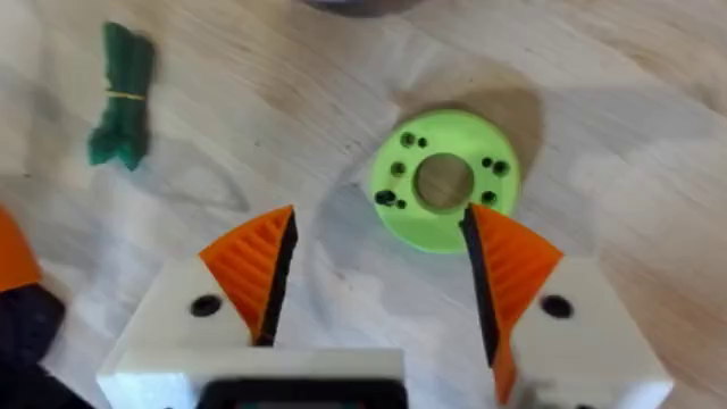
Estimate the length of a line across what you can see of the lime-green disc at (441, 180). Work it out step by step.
Real span ≈ 8.9 cm
Edge pixels: (385, 224), (502, 133)
Span in pixels = √((502 − 385)² + (224 − 133)²) = 148 px
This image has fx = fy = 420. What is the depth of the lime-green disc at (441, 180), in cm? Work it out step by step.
Distance = focal length × real span ÷ span in pixels = 420 × 8.9 ÷ 148 = 25.3 cm
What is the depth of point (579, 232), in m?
0.260
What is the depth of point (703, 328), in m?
0.255
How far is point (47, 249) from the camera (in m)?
0.346
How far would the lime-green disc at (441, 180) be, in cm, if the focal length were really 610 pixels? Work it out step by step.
Distance = focal length × real span ÷ span in pixels = 610 × 8.9 ÷ 148 = 36.7 cm
